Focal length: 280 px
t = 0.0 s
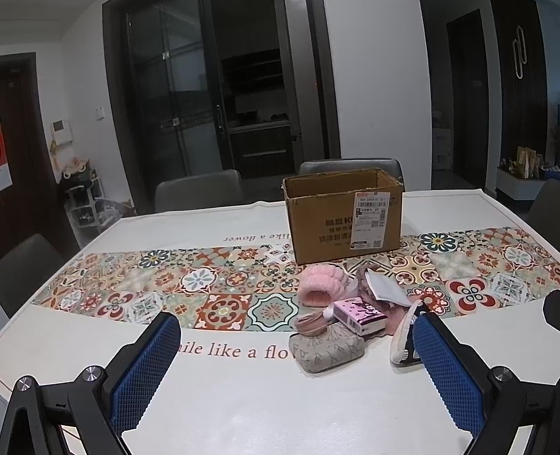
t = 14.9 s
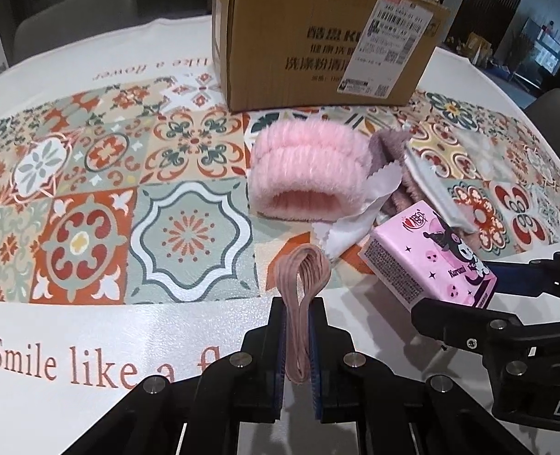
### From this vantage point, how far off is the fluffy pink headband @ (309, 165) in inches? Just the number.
6.3

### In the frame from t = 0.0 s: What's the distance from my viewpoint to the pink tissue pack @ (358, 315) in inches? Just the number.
14.9

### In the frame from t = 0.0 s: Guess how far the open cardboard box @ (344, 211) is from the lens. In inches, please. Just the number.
21.0

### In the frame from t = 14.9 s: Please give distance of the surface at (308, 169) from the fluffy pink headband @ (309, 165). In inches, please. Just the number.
0.1

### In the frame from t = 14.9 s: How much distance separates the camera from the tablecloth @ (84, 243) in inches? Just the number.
7.0

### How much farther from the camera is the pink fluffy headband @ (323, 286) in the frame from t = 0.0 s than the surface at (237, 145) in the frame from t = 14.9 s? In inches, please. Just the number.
7.5

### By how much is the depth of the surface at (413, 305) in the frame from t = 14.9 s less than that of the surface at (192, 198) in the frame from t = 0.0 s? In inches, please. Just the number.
35.5

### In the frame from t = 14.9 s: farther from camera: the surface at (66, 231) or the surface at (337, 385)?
surface at (66, 231)

